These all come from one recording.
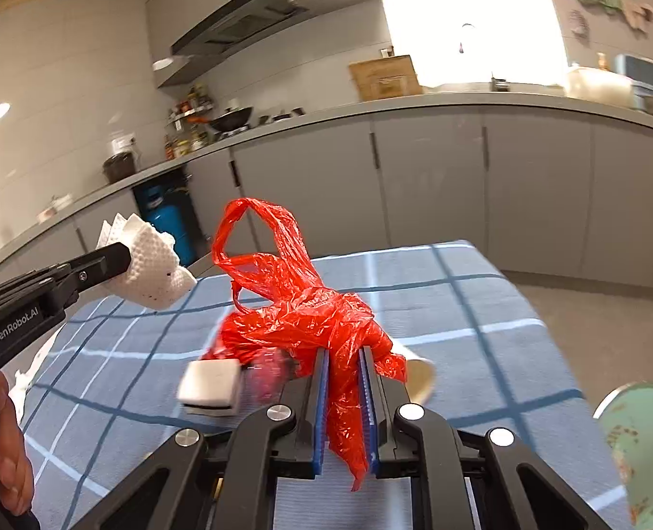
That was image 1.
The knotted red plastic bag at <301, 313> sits 12.6cm from the camera.
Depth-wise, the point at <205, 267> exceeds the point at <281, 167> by 58.7cm.
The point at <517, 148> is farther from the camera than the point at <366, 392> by 72.5cm.
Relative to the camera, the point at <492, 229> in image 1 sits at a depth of 100.7cm.
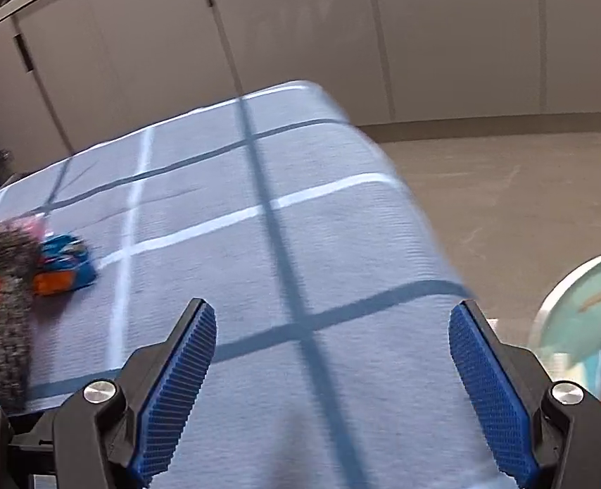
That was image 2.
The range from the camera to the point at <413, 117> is 112.4cm.
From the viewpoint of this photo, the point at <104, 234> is 31.1cm away.
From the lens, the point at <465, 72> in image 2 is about 99.4cm away.
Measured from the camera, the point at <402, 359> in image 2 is 17.7cm away.
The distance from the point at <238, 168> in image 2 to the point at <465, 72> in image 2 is 89.3cm.
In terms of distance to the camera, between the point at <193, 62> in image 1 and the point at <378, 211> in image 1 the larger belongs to the point at <193, 62> in image 1.
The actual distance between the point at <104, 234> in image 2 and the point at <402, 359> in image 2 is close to 24.2cm.
